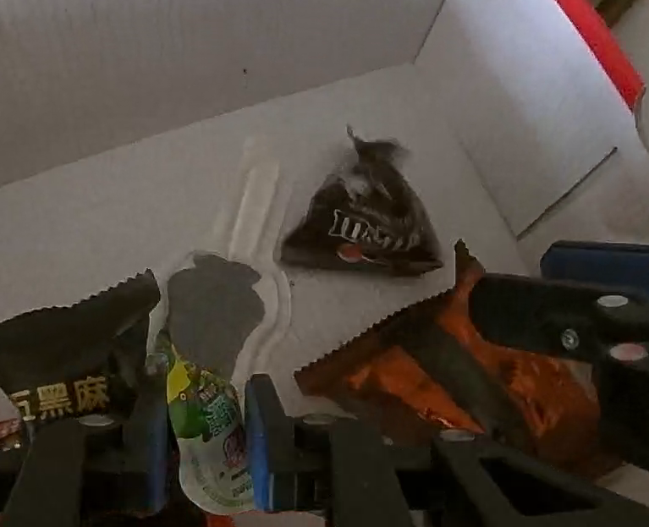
Tell me the distance between pixel [85, 130] and pixel [316, 315]. (in millimeters)

approximately 114mm

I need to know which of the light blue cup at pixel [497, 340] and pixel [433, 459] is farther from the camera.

no light blue cup in view

Give a pixel on a dark brown snack packet, and its distance along the optical axis in millimeters.

[361, 226], 239mm

Depth ordering question: pixel [470, 175] in front of the orange packet at pixel [442, 378] relative to the camera? Reply YES or NO.

NO

If you stretched a string from pixel [220, 452] straight to the black packet at pixel [65, 353], how long would it be? (in millimeters)

approximately 47mm

For my depth test, please say which of pixel [216, 424] and pixel [239, 110] is the farther object.

pixel [239, 110]

